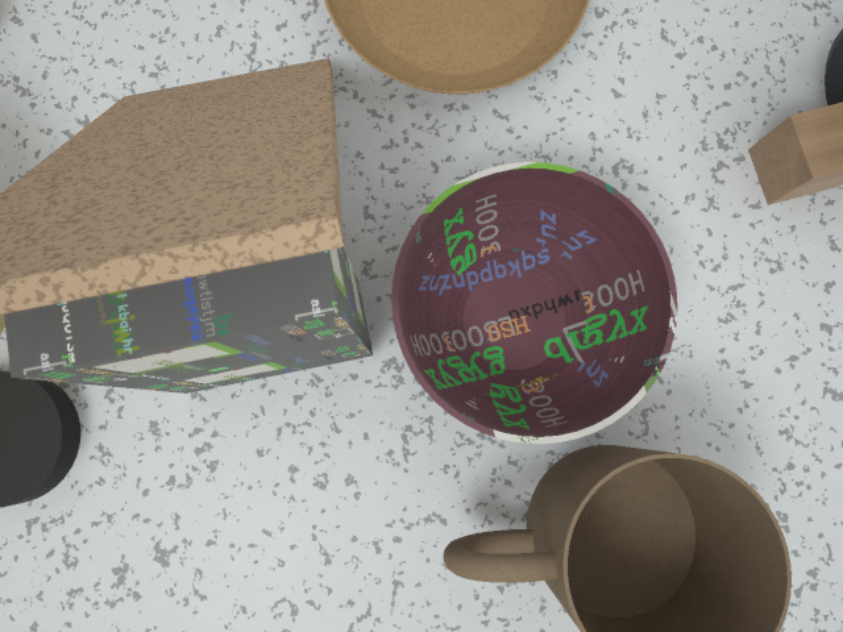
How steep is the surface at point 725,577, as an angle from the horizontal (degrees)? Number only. 90
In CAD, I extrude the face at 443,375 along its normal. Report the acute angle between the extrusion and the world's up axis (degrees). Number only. 61
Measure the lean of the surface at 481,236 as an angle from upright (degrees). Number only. 36
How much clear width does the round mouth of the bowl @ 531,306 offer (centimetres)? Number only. 10.7
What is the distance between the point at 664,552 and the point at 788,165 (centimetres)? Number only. 18.5
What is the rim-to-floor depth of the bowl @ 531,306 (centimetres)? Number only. 5.8
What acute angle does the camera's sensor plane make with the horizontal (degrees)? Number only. 8
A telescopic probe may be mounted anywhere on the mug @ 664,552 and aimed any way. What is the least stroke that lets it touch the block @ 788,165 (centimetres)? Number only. 13.8
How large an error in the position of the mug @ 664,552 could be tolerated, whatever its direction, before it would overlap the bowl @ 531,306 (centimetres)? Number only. 1.1
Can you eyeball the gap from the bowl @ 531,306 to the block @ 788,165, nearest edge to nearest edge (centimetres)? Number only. 8.5
